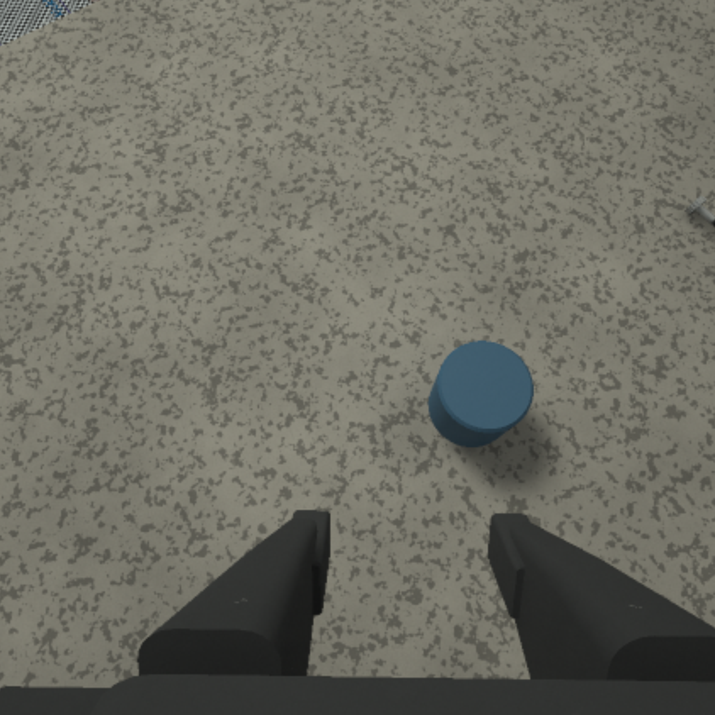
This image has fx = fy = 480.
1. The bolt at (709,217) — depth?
0.236 m
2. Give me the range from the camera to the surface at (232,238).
0.246 m
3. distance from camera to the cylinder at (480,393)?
0.179 m
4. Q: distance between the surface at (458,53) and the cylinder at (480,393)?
0.219 m
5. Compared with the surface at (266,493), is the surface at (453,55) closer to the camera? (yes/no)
no
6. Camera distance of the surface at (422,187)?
0.254 m
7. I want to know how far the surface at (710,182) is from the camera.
0.251 m
